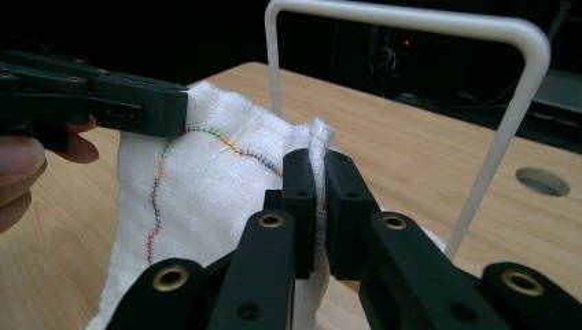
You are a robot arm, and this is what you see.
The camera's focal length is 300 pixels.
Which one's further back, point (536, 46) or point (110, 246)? Point (110, 246), I'd say.
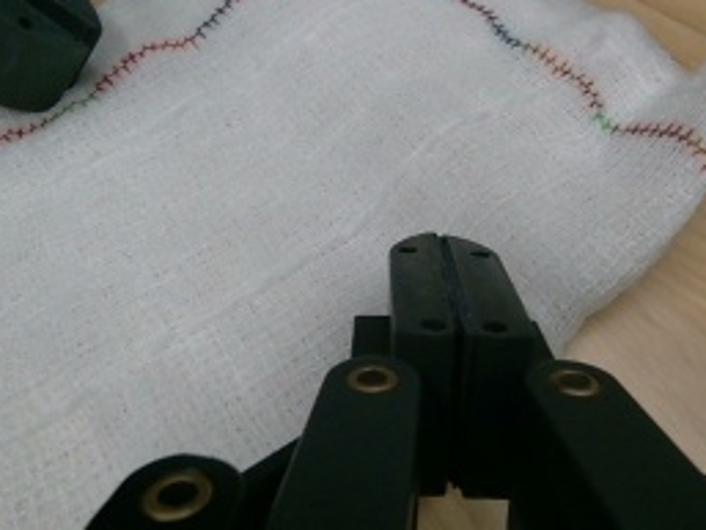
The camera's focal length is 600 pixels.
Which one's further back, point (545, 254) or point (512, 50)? Point (512, 50), I'd say.
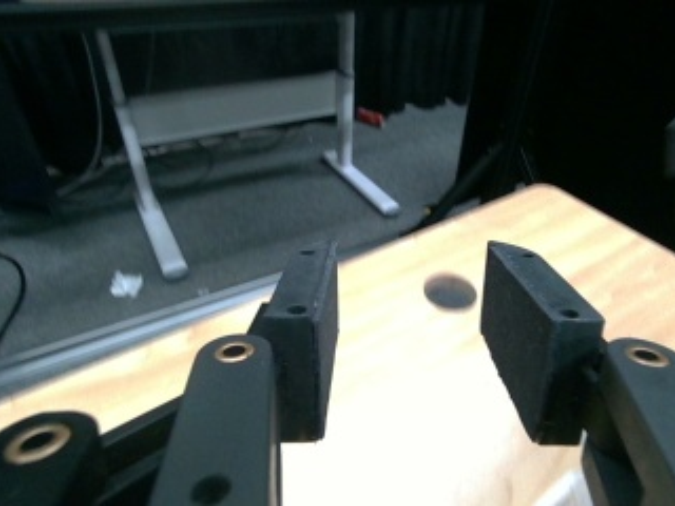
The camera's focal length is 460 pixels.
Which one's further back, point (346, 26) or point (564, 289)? Point (346, 26), I'd say.
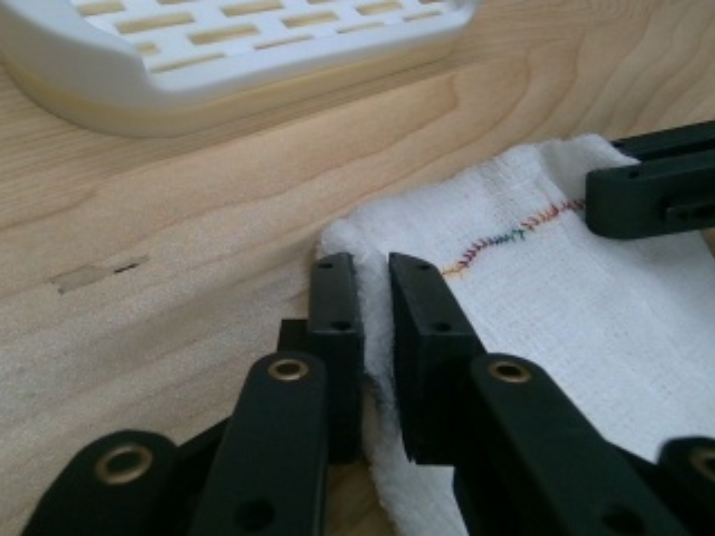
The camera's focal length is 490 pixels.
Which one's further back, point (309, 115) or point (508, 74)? Point (508, 74), I'd say.
